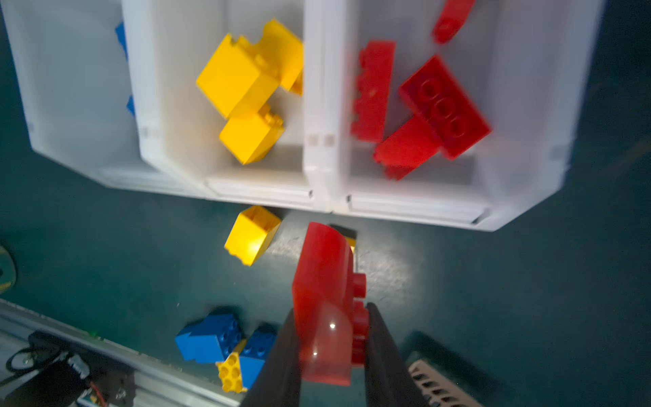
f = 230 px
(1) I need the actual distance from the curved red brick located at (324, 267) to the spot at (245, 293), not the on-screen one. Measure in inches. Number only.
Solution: 8.6
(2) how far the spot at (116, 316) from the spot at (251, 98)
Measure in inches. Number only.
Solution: 14.4
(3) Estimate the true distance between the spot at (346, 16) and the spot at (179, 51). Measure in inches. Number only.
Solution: 4.8
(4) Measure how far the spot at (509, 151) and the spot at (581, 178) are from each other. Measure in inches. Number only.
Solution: 3.6
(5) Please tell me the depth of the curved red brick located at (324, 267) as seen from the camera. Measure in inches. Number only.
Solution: 3.2
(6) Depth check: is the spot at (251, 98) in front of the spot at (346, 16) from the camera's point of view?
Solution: no
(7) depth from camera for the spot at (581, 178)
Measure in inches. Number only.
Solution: 6.8
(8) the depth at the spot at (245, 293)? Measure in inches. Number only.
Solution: 10.3
